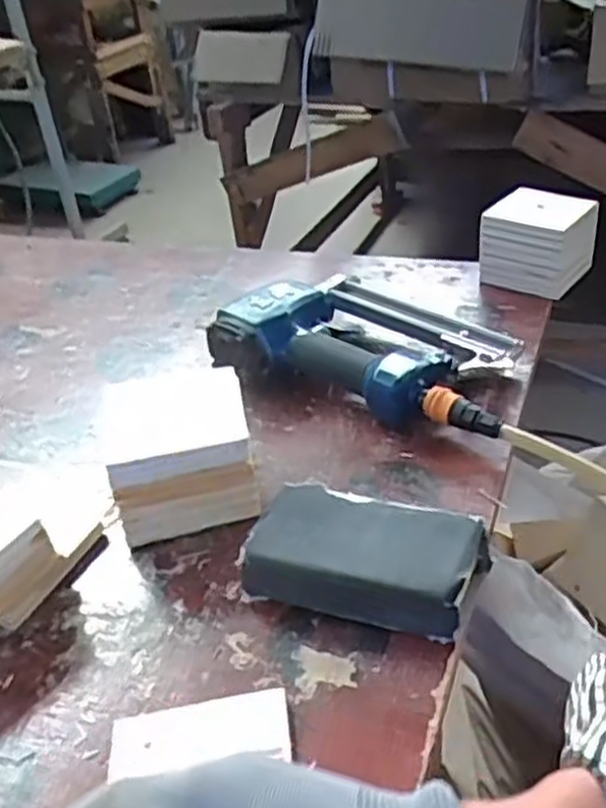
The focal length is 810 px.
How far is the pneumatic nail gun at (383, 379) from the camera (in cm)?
69.3
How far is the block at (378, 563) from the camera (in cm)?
50.2
